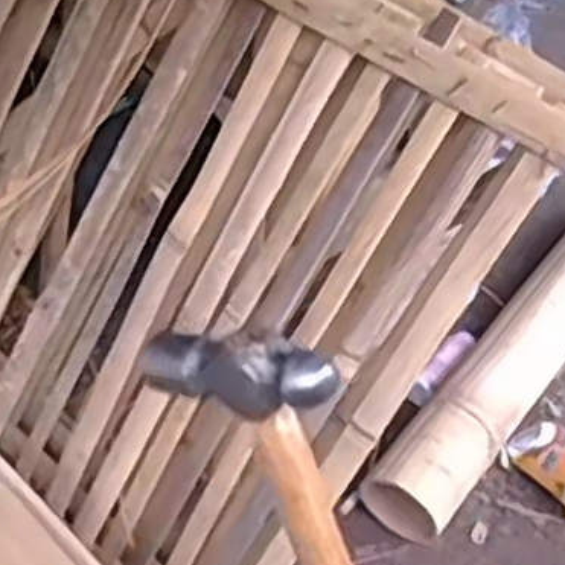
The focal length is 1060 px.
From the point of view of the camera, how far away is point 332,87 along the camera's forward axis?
2.410 feet

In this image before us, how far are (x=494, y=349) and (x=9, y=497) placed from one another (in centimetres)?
45.2

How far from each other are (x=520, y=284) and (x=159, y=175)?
47.3 centimetres

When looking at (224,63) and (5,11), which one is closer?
(224,63)

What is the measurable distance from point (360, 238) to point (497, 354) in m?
0.290

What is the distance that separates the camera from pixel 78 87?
83.7 centimetres

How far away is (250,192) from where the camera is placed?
0.777 metres

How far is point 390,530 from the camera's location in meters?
0.915

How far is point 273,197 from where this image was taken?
768mm

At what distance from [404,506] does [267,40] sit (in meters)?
0.409

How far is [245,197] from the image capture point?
2.555 ft

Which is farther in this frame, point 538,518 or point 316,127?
point 538,518

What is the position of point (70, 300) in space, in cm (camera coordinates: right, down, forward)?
(-17.0, 1.5, 85.1)

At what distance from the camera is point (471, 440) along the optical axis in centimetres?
90.9

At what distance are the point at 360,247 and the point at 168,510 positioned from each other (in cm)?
27.1

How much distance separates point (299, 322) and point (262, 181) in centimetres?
10.6

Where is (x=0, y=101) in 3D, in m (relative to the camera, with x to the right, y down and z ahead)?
(-0.231, -0.149, 0.863)

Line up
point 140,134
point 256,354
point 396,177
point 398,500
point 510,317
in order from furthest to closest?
point 510,317 > point 398,500 > point 140,134 > point 396,177 > point 256,354

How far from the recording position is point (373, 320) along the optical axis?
2.430ft

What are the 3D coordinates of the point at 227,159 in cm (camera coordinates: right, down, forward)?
(-4.1, -9.2, 78.6)

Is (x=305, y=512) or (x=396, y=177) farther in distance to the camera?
(x=396, y=177)

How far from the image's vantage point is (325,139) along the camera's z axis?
748mm

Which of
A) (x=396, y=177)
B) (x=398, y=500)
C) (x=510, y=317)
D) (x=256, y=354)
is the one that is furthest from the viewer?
(x=510, y=317)
